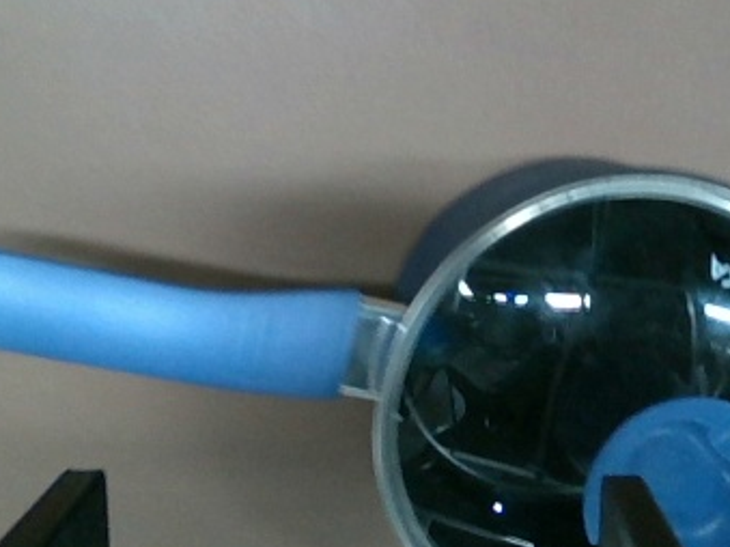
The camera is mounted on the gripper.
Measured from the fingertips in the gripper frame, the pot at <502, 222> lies 4 cm to the right, 4 cm up and 11 cm forward.
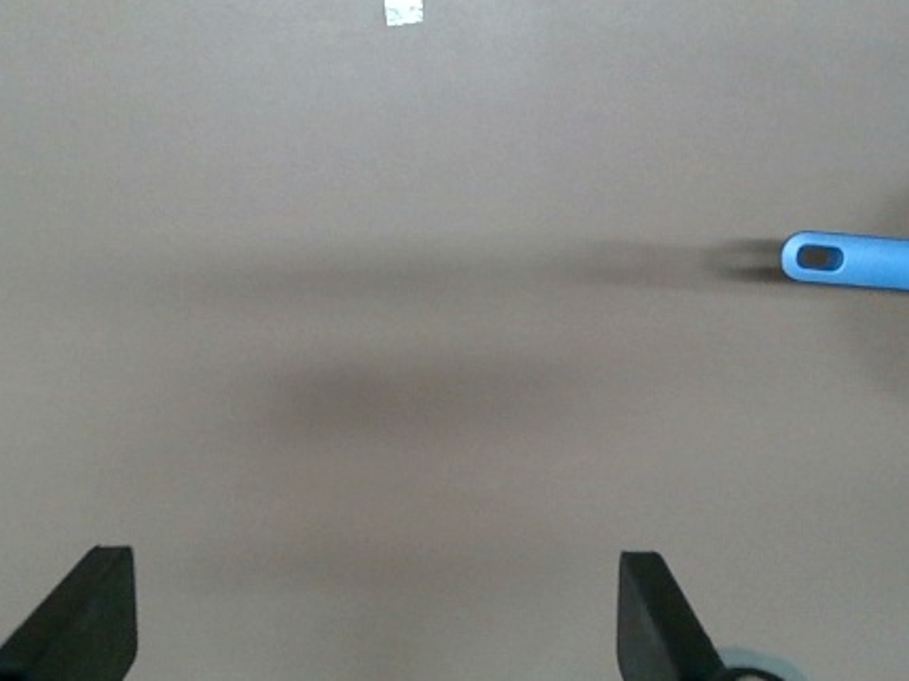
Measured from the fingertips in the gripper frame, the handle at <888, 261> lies 29 cm to the right, 3 cm up and 34 cm forward.
